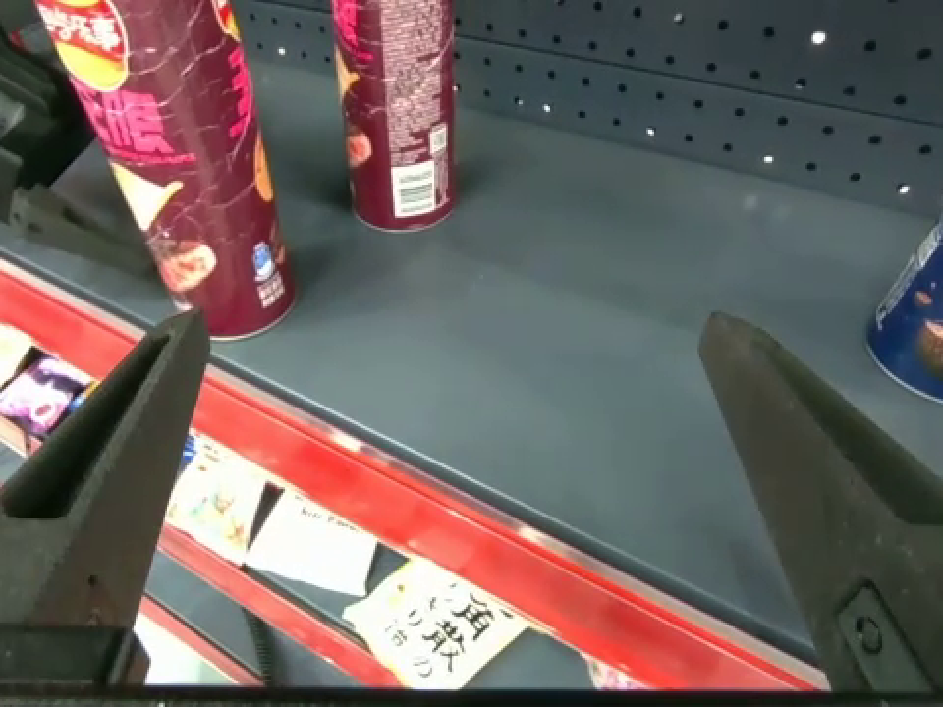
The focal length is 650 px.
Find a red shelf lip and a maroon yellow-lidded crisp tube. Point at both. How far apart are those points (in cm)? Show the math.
Red shelf lip: at (608, 615), depth ≈ 23.8 cm
Maroon yellow-lidded crisp tube: at (150, 55), depth ≈ 22.2 cm
Gap across the image ≈ 25.8 cm
Depth gap = 23.8 − 22.2 = 1.6 cm
Total distance = √(gap across the image² + depth gap²) = √(25.8² + 1.6²) = 25.8 cm
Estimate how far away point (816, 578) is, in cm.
8.7
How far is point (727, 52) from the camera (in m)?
0.370
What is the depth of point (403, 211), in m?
0.373
